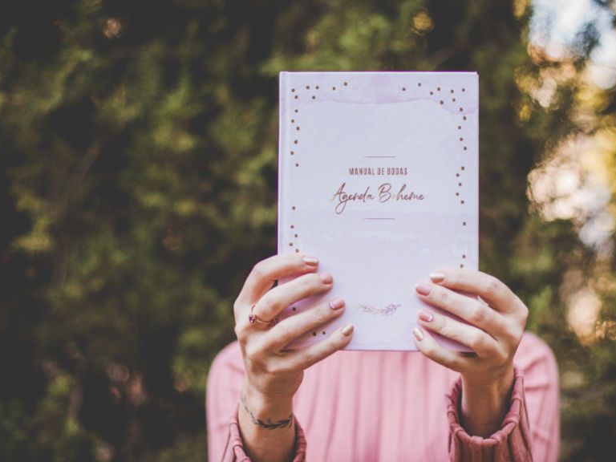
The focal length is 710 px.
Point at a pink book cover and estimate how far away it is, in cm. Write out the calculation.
Location: (378, 191)
Endpoints: (376, 349), (381, 72)
Span in the image = √((381 - 376)² + (349 - 72)²) = 277 px
Real span ≈ 22.2 cm
Distance = focal length × real span / span in the image = 710 × 22.2 / 277 = 56.9 cm
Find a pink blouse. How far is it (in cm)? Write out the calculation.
Location: (394, 408)
Endpoints: (207, 408), (559, 408)
Span in the image = 559 - 207 = 352 px
Real span ≈ 36.9 cm
Distance = focal length × real span / span in the image = 710 × 36.9 / 352 = 74.4 cm
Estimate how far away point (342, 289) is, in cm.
56.6
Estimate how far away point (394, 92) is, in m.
0.57
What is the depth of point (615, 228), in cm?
90.6
